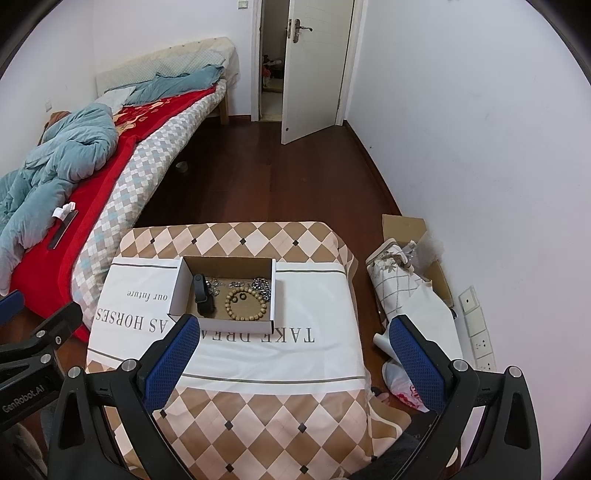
(1) Of the two, the spot at [259, 126] and the spot at [377, 208], which is closest to the camera?
Solution: The spot at [377, 208]
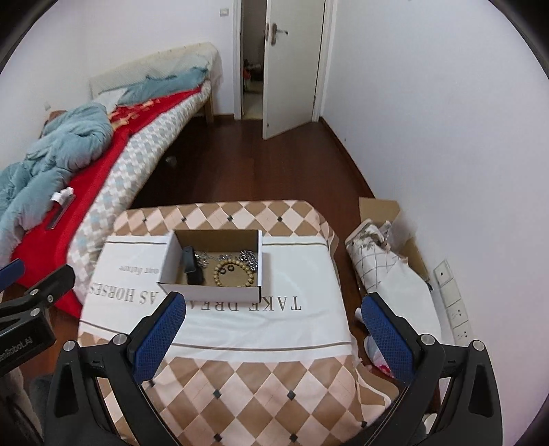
(2) Of the two, the spot at [276, 361] and the spot at [339, 216], which is closest to the camera?
Solution: The spot at [276, 361]
